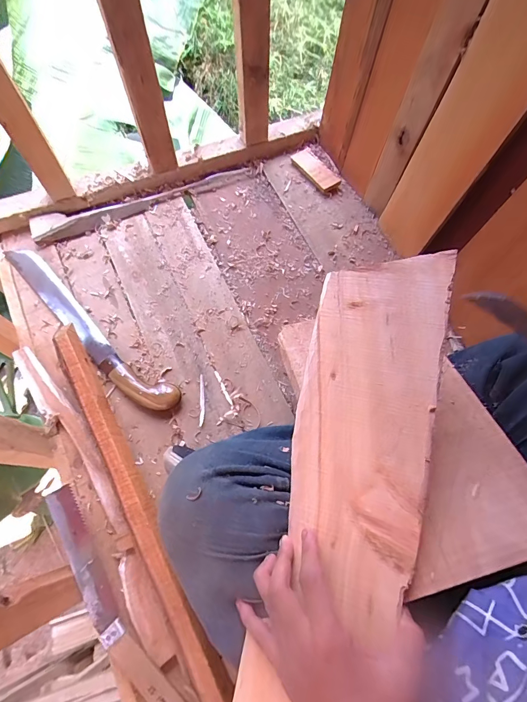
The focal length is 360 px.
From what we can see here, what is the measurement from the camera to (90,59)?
1205 millimetres

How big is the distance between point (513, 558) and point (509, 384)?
190mm

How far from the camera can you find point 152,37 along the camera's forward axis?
132.1 centimetres

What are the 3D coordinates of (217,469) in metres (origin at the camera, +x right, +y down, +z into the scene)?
(-0.044, 0.113, 0.341)

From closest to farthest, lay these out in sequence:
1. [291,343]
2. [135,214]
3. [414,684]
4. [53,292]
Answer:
[414,684], [291,343], [53,292], [135,214]

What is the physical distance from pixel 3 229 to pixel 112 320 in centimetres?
27.8

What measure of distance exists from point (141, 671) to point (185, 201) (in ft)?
2.511

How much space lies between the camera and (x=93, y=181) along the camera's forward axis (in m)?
0.689

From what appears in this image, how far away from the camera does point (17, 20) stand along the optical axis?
1186 mm

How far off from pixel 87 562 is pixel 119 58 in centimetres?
72.1

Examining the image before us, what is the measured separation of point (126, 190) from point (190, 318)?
0.304m

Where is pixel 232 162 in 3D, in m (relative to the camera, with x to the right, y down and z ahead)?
(-0.065, -0.395, 0.744)

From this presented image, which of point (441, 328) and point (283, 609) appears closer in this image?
point (283, 609)

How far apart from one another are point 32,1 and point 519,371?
185.6 centimetres

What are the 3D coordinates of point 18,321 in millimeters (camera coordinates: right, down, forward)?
(-430, -52, 625)

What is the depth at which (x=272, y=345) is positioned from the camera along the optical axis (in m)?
0.629

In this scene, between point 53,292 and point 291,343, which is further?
point 53,292

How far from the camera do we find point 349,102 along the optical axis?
734 mm

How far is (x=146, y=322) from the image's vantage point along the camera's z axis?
0.636 metres

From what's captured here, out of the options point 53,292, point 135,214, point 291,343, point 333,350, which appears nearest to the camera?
point 333,350

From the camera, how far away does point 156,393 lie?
0.570 meters

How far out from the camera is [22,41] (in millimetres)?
1214

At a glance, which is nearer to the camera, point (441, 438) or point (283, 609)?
point (283, 609)
